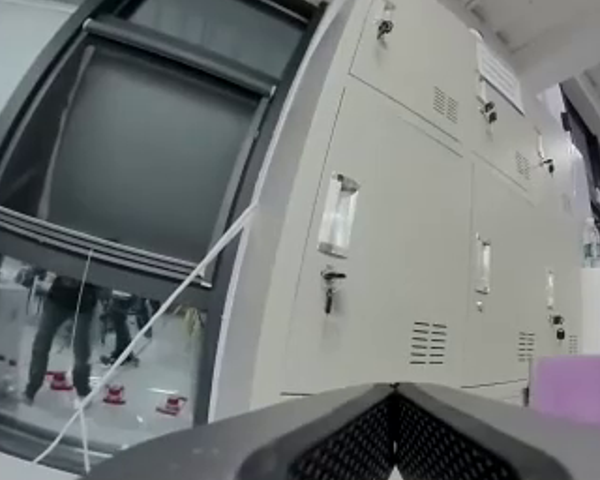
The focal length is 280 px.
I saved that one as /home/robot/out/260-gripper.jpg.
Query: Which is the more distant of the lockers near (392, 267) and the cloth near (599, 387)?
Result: the lockers
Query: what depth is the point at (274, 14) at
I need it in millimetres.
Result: 1418 millimetres
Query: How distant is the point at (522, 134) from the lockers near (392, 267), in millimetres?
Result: 615 millimetres
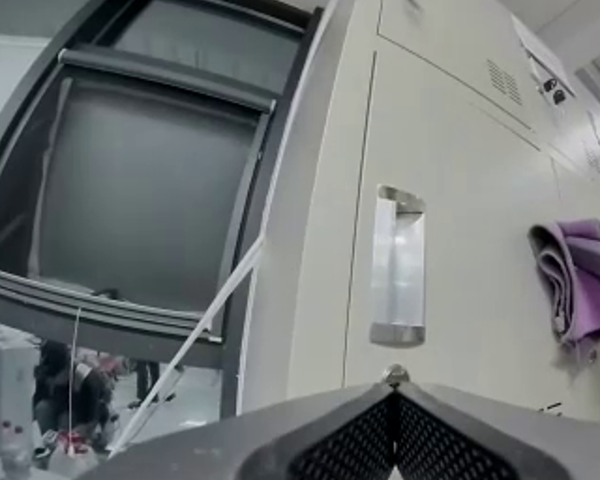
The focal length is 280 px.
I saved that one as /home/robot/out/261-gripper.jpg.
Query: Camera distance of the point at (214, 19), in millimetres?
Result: 1278 millimetres
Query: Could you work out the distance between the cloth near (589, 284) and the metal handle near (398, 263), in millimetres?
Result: 228 millimetres
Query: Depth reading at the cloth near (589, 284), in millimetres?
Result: 188 millimetres
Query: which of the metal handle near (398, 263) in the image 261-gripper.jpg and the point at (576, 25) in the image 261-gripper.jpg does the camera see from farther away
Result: the point at (576, 25) in the image 261-gripper.jpg
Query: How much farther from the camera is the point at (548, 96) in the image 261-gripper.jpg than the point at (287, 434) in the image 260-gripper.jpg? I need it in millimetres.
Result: 281 millimetres
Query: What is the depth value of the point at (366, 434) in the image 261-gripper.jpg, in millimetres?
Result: 84 millimetres
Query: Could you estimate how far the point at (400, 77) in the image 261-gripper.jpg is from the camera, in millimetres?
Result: 234 millimetres
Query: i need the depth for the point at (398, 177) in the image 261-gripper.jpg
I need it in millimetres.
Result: 199 millimetres
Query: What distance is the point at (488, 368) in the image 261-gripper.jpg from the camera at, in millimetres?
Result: 173 millimetres
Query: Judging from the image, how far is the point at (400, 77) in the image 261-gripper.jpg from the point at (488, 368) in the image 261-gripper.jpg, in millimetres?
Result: 271 millimetres
